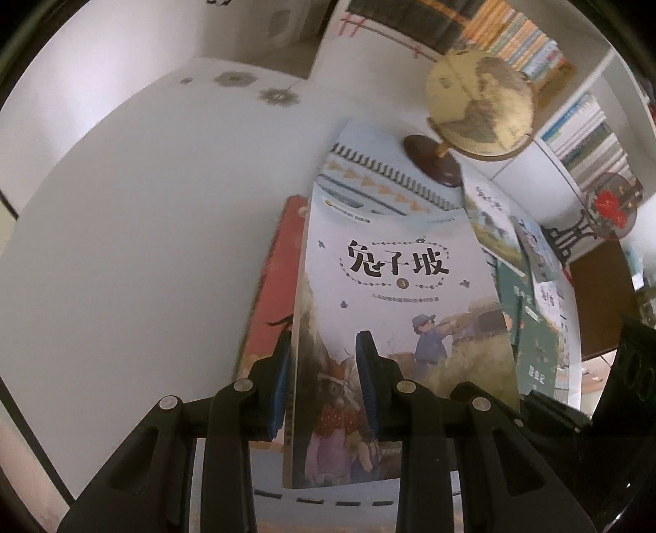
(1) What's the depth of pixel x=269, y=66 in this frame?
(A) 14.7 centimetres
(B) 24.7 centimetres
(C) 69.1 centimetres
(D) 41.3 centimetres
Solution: (D)
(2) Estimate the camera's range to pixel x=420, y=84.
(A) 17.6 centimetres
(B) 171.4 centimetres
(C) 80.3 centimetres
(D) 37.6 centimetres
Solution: (D)
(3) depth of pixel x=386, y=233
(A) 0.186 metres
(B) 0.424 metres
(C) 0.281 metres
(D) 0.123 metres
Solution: (A)
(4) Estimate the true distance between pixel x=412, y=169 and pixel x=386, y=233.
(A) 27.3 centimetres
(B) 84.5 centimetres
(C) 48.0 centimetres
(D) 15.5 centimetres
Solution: (A)
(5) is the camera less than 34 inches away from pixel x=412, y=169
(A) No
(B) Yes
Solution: (B)
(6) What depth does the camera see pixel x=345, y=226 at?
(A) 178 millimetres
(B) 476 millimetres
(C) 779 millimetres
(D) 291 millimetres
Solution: (A)
